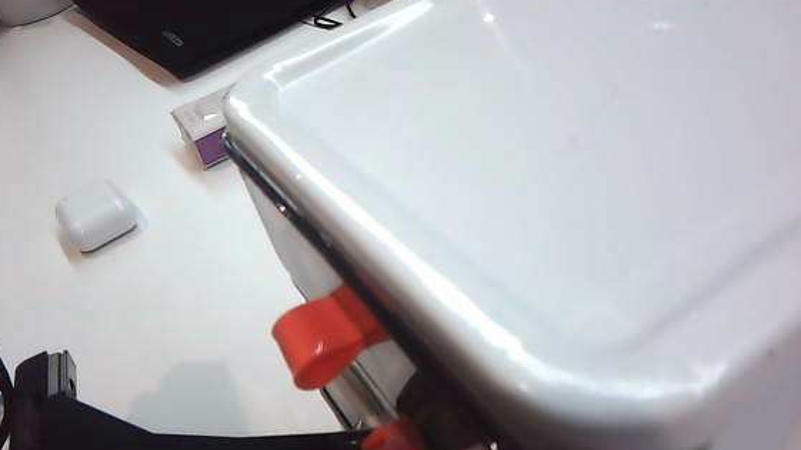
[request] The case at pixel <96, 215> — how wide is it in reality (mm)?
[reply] It measures about 46 mm.
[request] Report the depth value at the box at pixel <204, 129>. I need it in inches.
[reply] 17.3 in or so.
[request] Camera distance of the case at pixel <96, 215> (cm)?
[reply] Around 40.3 cm.
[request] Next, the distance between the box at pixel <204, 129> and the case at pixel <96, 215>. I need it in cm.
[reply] That's roughly 9.1 cm.
